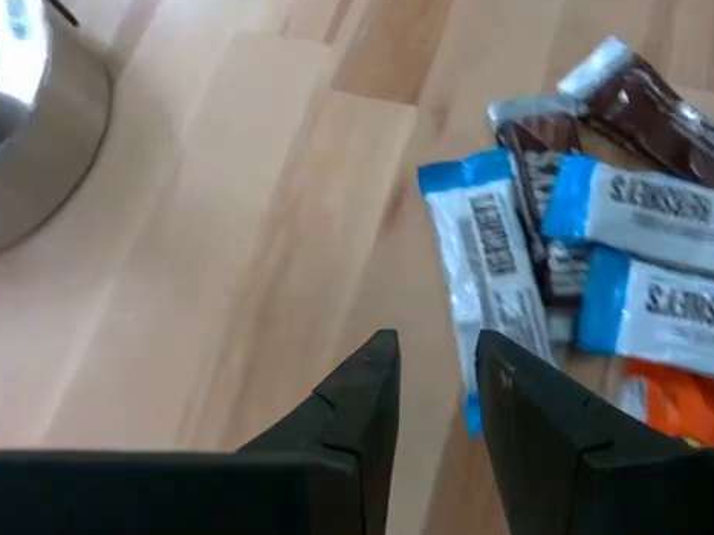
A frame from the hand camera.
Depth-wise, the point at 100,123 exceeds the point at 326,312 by 0.04 m.
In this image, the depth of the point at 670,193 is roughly 0.15 m.
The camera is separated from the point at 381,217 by 0.18 m.
